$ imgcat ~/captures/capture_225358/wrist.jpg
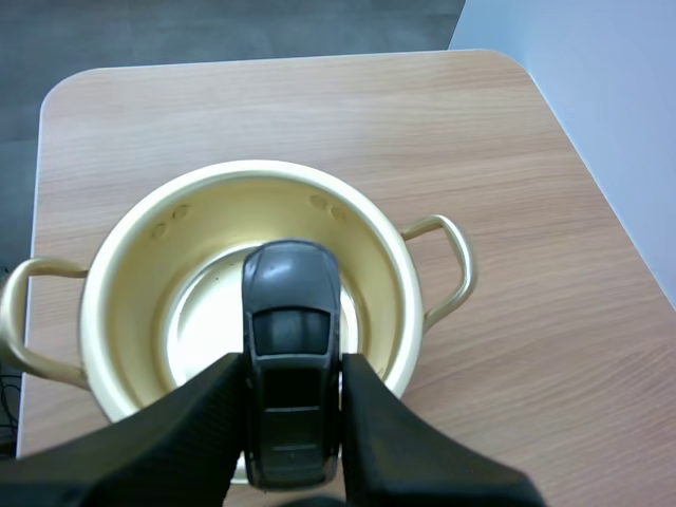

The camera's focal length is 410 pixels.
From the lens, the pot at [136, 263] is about 21.7 cm away.
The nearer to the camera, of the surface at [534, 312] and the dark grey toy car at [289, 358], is the dark grey toy car at [289, 358].
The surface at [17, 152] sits 112.2 cm from the camera.
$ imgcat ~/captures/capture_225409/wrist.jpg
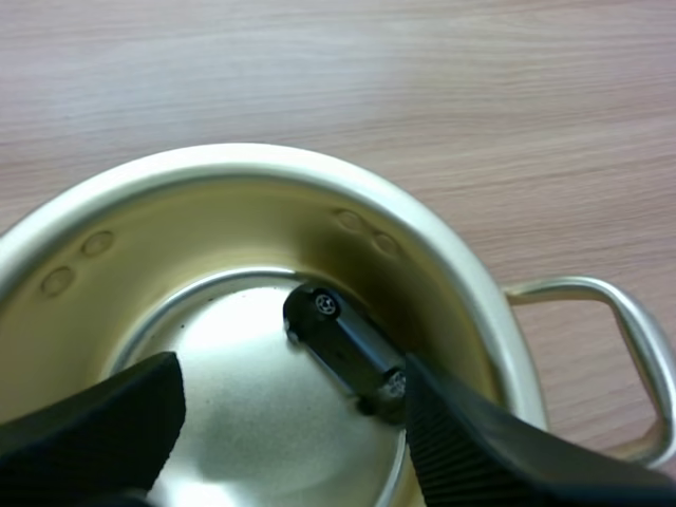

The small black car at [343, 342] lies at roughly 15.8 cm from the camera.
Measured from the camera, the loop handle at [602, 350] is 19.1 cm away.
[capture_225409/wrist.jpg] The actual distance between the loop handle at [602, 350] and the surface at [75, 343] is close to 22.1 cm.
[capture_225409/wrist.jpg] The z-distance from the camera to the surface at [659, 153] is 22.8 cm.
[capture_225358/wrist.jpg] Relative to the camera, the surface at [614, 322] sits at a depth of 30.3 cm.
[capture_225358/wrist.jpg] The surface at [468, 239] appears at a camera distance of 30.8 cm.
